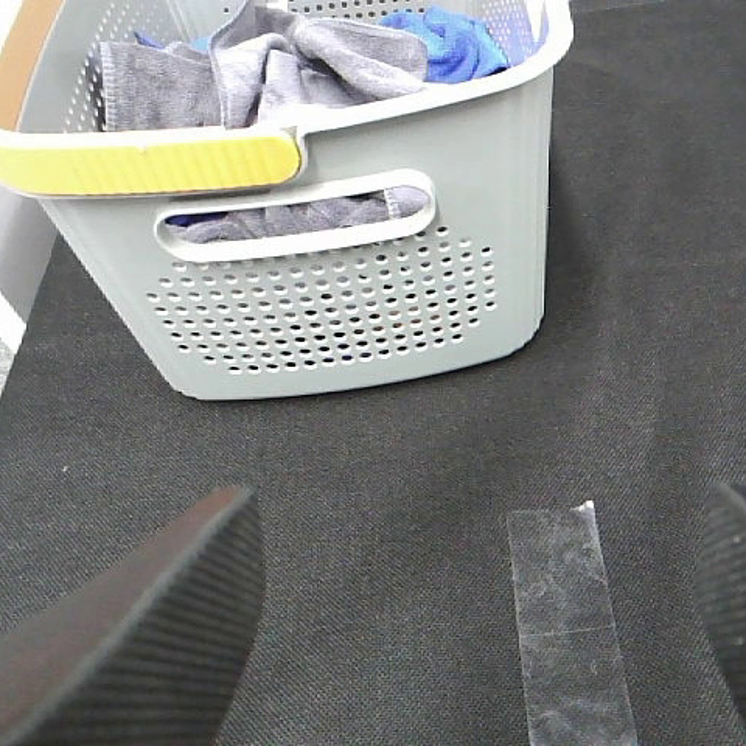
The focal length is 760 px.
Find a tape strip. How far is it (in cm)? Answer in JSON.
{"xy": [568, 620], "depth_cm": 35.0}
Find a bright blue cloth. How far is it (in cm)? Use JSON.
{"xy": [457, 39], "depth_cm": 54.0}
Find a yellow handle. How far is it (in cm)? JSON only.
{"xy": [140, 156], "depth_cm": 29.9}
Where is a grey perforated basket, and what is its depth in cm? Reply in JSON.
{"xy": [341, 297], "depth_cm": 37.9}
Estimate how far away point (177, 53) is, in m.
0.484
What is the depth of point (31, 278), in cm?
60.6
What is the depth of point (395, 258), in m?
0.365
